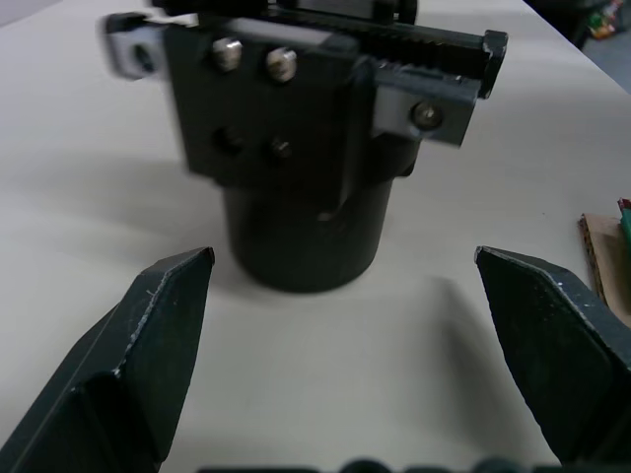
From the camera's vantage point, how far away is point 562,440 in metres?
0.07

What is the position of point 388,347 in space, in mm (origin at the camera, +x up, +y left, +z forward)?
(-29, -19, 100)

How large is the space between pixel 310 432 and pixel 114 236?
0.267 ft

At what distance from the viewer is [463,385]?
0.307 feet

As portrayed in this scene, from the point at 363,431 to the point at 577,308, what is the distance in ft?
0.16

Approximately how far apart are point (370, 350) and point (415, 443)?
0.93 inches

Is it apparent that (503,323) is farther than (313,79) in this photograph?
Yes

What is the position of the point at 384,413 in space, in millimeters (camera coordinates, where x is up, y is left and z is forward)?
(-41, -15, 87)

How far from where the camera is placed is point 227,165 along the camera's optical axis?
7.7 cm

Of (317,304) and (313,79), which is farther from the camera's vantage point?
(317,304)

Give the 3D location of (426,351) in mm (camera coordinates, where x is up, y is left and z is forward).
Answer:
(-30, -28, 99)

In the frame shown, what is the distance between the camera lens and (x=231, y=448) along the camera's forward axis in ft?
0.25

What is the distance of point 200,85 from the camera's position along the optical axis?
0.227ft

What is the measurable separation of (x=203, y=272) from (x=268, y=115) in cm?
4.2

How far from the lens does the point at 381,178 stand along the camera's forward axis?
0.09 m

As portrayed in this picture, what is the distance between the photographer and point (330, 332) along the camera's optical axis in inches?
4.03

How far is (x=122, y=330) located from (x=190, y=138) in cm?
3.8

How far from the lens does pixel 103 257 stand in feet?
0.37

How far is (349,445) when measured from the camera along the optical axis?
0.08 metres

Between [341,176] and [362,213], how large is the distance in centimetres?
2.9
